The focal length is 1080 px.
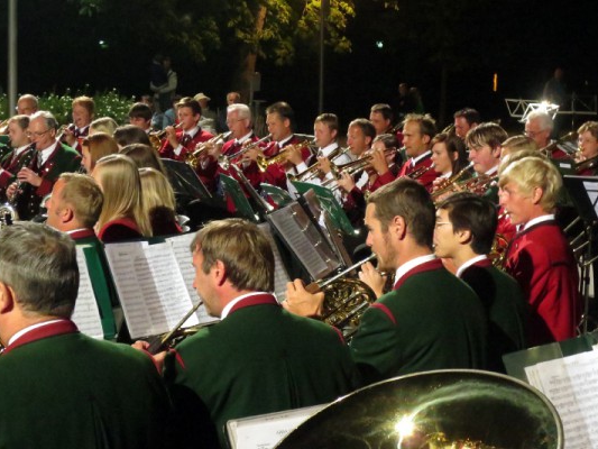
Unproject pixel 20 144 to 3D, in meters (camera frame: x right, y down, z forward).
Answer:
(-2.70, -0.78, 10.46)

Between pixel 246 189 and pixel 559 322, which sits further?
pixel 246 189

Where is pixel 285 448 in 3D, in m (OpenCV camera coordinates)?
(-0.03, 0.52, 2.50)

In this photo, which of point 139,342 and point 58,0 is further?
point 58,0

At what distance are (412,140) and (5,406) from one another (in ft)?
23.9

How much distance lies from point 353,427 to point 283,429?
1.18 feet

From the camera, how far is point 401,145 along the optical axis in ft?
39.3

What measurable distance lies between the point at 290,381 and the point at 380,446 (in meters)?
0.83

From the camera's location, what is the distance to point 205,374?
3.30 meters

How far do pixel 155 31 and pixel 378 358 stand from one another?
62.3 ft

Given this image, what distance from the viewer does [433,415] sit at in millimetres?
2582

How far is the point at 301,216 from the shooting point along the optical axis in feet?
19.3

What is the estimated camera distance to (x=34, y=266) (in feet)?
9.50

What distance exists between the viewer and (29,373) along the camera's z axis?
9.12ft

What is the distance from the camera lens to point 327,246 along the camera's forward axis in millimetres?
5990

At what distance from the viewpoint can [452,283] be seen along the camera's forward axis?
12.6 feet

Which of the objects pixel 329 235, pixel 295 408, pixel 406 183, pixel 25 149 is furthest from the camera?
pixel 25 149

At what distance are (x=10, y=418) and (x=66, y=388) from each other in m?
0.16

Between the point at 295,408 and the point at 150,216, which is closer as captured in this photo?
the point at 295,408

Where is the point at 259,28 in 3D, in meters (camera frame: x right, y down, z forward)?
(-0.85, -4.24, 23.41)

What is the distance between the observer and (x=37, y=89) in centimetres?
2584

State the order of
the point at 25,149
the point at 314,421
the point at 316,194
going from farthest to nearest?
the point at 25,149 → the point at 316,194 → the point at 314,421

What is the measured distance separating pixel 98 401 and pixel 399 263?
1.40 meters
